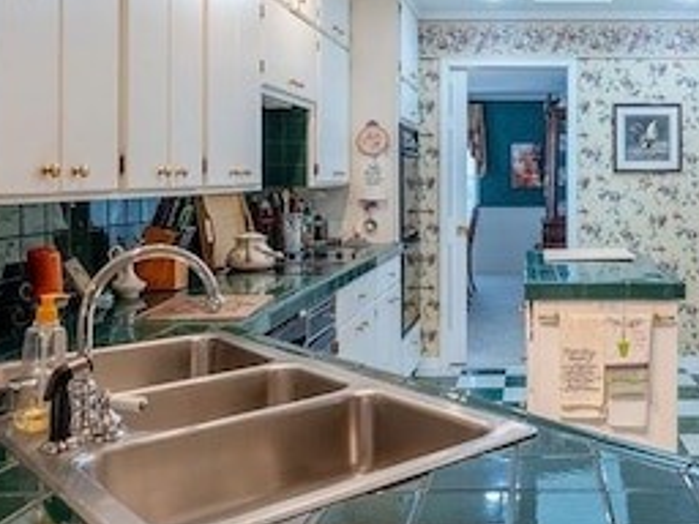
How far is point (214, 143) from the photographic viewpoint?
2600 millimetres

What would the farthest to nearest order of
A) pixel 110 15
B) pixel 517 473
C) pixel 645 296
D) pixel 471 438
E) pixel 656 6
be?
1. pixel 656 6
2. pixel 645 296
3. pixel 110 15
4. pixel 471 438
5. pixel 517 473

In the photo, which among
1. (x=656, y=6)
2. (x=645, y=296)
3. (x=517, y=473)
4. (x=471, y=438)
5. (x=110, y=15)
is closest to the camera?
(x=517, y=473)

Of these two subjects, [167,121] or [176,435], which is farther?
[167,121]

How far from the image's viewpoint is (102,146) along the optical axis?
199cm

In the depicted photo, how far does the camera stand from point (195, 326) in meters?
2.14

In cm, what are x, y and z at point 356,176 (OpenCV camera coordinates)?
(7, -51, 439)

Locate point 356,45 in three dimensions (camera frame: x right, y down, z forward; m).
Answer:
(0.06, -1.27, 4.33)

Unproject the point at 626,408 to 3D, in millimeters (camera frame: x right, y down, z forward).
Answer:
(972, 516, 2508)

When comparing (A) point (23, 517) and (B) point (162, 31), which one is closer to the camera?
(A) point (23, 517)

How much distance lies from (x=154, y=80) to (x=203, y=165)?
383mm

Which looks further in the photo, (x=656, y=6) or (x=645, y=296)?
(x=656, y=6)

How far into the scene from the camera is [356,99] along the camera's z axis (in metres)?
4.33

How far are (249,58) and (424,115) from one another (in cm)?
236

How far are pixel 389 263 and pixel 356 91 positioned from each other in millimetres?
1031

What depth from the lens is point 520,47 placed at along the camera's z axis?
4.78 meters

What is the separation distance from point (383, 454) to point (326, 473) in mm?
108

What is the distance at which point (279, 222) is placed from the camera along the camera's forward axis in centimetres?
375

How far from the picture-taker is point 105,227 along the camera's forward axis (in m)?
2.76

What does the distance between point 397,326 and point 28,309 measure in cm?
232

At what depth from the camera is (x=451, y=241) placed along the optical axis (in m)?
4.96

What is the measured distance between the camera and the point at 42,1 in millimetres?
1740

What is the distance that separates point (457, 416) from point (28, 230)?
1.59 m
